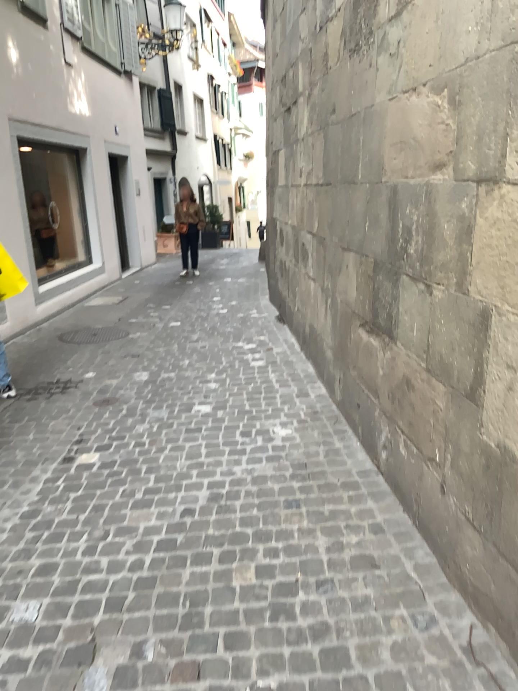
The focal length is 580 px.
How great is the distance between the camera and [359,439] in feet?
10.4

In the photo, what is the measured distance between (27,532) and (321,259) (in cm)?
247

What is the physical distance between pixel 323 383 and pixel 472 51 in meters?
2.66

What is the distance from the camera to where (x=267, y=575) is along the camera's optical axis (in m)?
2.16

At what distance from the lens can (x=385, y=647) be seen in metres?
1.78

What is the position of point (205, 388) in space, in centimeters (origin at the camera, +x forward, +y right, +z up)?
(424, -39, -37)

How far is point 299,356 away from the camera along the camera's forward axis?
4840 millimetres

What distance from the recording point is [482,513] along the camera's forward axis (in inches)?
69.8

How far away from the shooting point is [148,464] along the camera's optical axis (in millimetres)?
3125

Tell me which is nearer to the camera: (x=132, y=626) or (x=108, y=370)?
(x=132, y=626)

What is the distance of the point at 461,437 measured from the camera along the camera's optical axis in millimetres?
1901

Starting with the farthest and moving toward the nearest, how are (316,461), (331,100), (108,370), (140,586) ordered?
(108,370)
(331,100)
(316,461)
(140,586)

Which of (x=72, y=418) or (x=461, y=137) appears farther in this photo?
(x=72, y=418)

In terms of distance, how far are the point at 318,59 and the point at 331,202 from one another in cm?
106

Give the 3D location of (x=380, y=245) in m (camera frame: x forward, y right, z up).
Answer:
(2.71, 0.58, 0.43)

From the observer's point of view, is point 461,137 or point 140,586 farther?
point 140,586

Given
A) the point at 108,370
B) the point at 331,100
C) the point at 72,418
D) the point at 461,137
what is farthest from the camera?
the point at 108,370

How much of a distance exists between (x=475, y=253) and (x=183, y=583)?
156 cm

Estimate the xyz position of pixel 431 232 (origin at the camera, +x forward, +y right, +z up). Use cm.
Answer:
(211, 63, 39)

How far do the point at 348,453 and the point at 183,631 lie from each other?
55.6 inches

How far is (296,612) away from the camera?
196 centimetres

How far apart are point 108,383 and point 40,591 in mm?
2407

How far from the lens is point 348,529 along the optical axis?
94.4 inches
